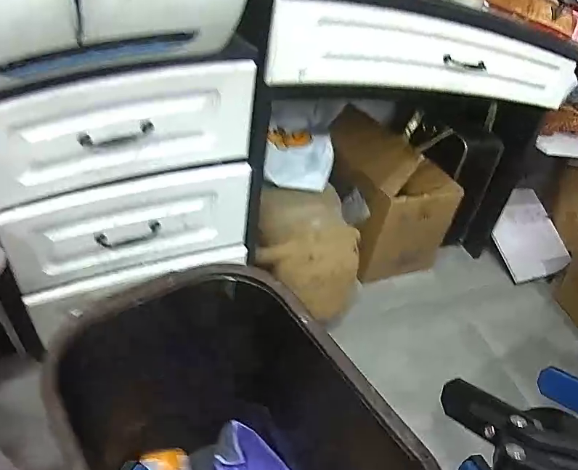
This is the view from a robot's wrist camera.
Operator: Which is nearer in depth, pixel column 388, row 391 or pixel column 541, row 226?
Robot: pixel column 388, row 391
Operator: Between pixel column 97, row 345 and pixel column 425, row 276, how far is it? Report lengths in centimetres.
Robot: 106.1cm
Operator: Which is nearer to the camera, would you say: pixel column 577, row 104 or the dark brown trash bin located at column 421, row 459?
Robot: the dark brown trash bin located at column 421, row 459
